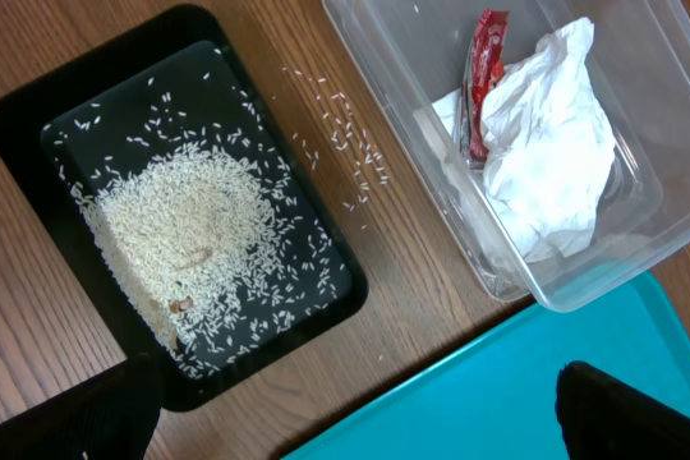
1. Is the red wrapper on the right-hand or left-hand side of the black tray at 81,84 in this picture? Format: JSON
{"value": "right"}
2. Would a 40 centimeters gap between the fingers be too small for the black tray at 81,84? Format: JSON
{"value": false}
